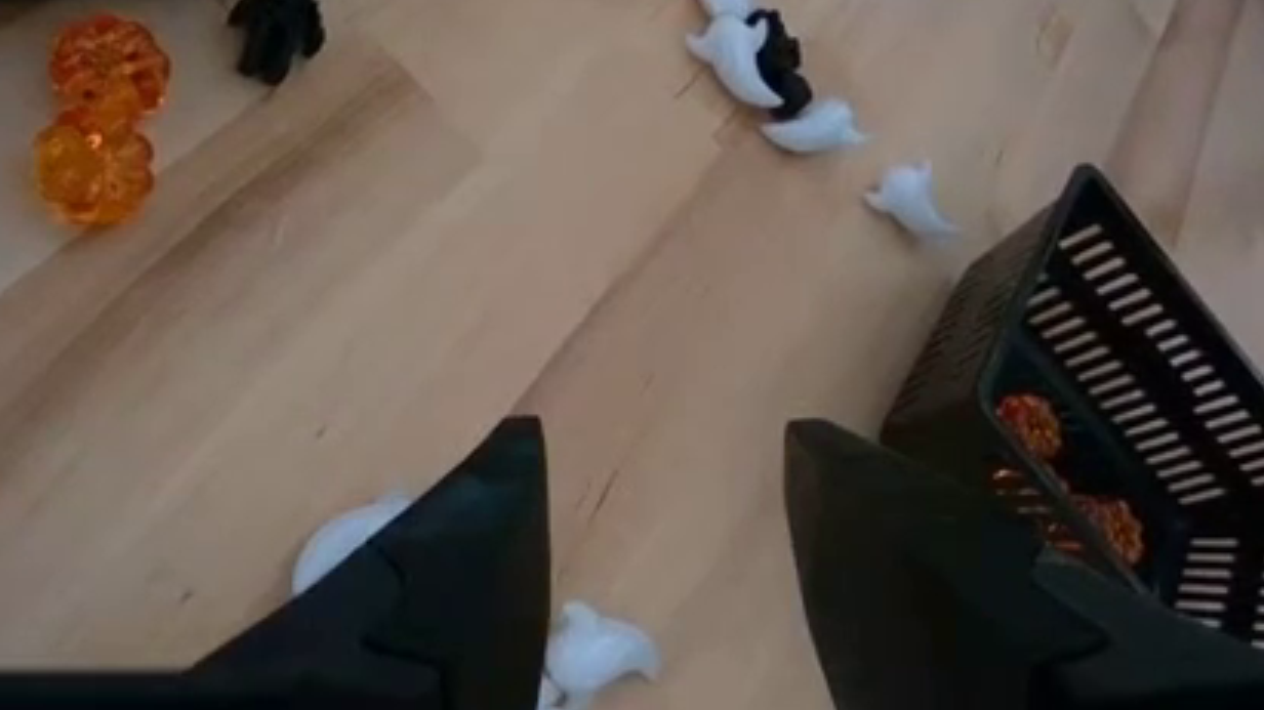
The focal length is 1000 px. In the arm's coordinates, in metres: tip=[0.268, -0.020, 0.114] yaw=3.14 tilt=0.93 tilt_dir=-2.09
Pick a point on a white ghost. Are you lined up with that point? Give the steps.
White ghost: pixel (905, 198)
Spot straight below the gripper: (323, 594)
Error right in the picture ~ 0.176 m
Error up in the picture ~ 0.135 m
Picture right, in the arm's axes = (cos(yaw), sin(yaw)) = (cos(3.14), sin(3.14)) = (-1.000, 0.002)
Picture up, in the arm's axes = (-sin(yaw), cos(yaw)) = (-0.002, -1.000)
Move = error right * picture right + error up * picture up = 0.176 * (-1.000, 0.002) + 0.135 * (-0.002, -1.000) = (-0.176, -0.135) m
New position = tip + move = (0.268, -0.020) + (-0.176, -0.135) = (0.092, -0.155) m
Distance to move = sqrt((-0.176)**2 + (-0.135)**2) = 0.222 m
Lined up (within 0.02 m)? 0.222 >= 0.02, so no
